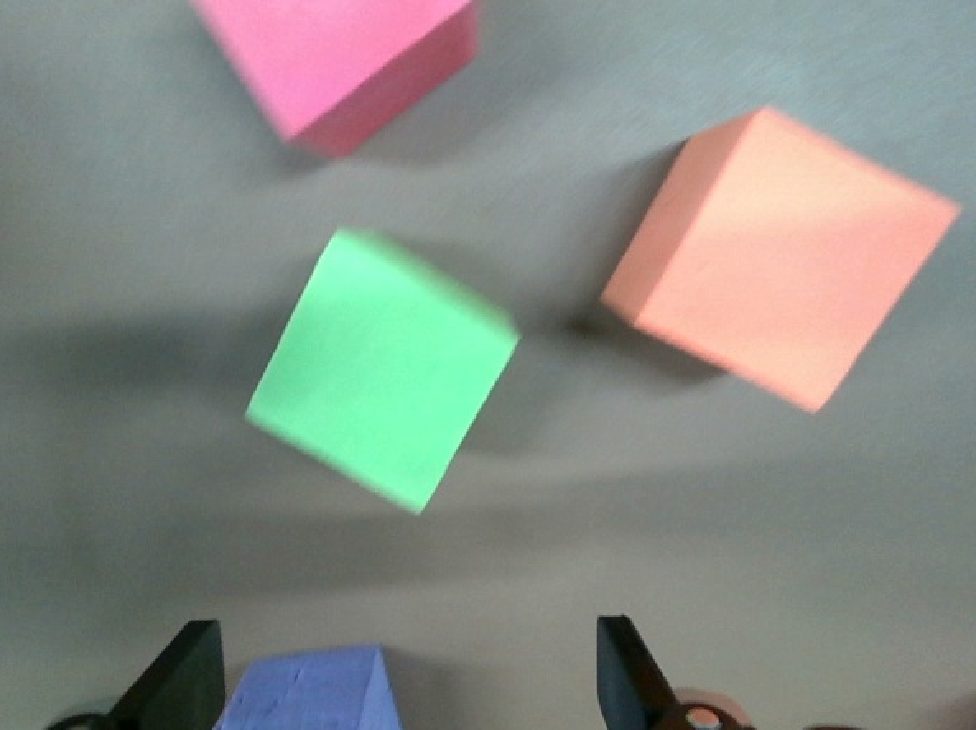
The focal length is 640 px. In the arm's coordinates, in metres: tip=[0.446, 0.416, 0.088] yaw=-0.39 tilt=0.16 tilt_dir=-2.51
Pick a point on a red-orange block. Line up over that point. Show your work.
Red-orange block: at (780, 244)
Where the gripper would land: (442, 487)
Error right in the image ≈ 0.096 m
Error up in the image ≈ 0.096 m
Image right, in the arm's axes = (cos(yaw), sin(yaw)) = (cos(-0.39), sin(-0.39)) = (0.925, -0.380)
Image up, in the arm's axes = (-sin(yaw), cos(yaw)) = (0.380, 0.925)
Move = error right * image right + error up * image up = 0.096 * (0.925, -0.380) + 0.096 * (0.380, 0.925) = (0.125, 0.052) m
New position = tip + move = (0.446, 0.416) + (0.125, 0.052) = (0.571, 0.468) m
Length of the move = sqrt(0.125^2 + 0.052^2) = 0.135 m
Lined up already (within 0.02 m)? 0.135 >= 0.02, so no
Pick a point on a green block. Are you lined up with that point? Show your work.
Green block: at (392, 354)
Where the gripper would land: (442, 487)
Error right in the image ≈ -0.008 m
Error up in the image ≈ 0.066 m
Image right, in the arm's axes = (cos(yaw), sin(yaw)) = (cos(-0.39), sin(-0.39)) = (0.925, -0.380)
Image up, in the arm's axes = (-sin(yaw), cos(yaw)) = (0.380, 0.925)
Move = error right * image right + error up * image up = -0.008 * (0.925, -0.380) + 0.066 * (0.380, 0.925) = (0.018, 0.064) m
New position = tip + move = (0.446, 0.416) + (0.018, 0.064) = (0.464, 0.480) m
Length of the move = sqrt(0.018^2 + 0.064^2) = 0.066 m
Lined up (within 0.02 m)? 0.066 >= 0.02, so no
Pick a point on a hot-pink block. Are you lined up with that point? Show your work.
Hot-pink block: at (329, 66)
Where the gripper would land: (442, 487)
Error right in the image ≈ -0.022 m
Error up in the image ≈ 0.139 m
Image right, in the arm's axes = (cos(yaw), sin(yaw)) = (cos(-0.39), sin(-0.39)) = (0.925, -0.380)
Image up, in the arm's axes = (-sin(yaw), cos(yaw)) = (0.380, 0.925)
Move = error right * image right + error up * image up = -0.022 * (0.925, -0.380) + 0.139 * (0.380, 0.925) = (0.032, 0.137) m
New position = tip + move = (0.446, 0.416) + (0.032, 0.137) = (0.478, 0.553) m
Length of the move = sqrt(0.032^2 + 0.137^2) = 0.141 m
Lined up (within 0.02 m)? 0.141 >= 0.02, so no
